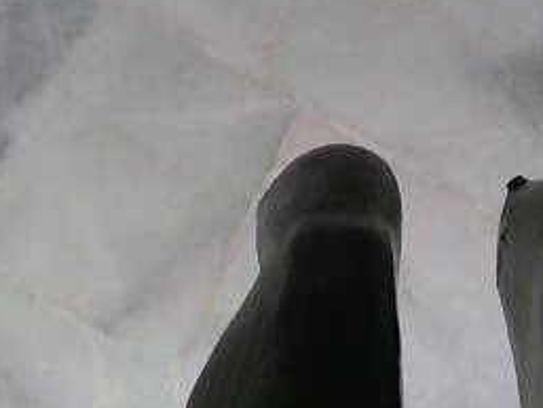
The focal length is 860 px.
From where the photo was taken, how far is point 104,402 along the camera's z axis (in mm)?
769

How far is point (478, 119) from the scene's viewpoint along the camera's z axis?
62.5 cm

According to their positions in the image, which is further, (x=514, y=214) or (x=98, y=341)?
(x=98, y=341)

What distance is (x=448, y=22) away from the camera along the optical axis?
0.614 meters

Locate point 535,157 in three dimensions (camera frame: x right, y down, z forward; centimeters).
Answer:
(19.4, -3.3, 62.0)

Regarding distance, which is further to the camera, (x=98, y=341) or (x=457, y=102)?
(x=98, y=341)

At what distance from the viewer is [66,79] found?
2.321 ft

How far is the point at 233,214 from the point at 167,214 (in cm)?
5.5

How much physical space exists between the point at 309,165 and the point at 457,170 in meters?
0.558

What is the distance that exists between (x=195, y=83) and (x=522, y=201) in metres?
0.601

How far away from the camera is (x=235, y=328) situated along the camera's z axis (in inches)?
3.03

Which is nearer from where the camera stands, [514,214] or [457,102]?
[514,214]

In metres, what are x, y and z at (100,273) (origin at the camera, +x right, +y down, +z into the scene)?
(-0.138, 0.056, 0.741)

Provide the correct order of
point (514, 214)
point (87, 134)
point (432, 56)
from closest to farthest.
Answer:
point (514, 214) < point (432, 56) < point (87, 134)

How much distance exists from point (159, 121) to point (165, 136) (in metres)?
0.013

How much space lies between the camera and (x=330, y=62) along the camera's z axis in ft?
2.116

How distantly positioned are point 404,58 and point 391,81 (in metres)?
0.020

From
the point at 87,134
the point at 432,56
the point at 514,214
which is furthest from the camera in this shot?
the point at 87,134

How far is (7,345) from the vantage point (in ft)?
2.567

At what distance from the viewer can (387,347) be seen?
71mm

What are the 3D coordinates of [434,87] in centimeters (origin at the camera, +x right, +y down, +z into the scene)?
(12.1, -8.6, 62.8)

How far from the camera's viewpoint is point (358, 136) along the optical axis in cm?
65.3

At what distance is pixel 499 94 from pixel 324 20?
0.142m
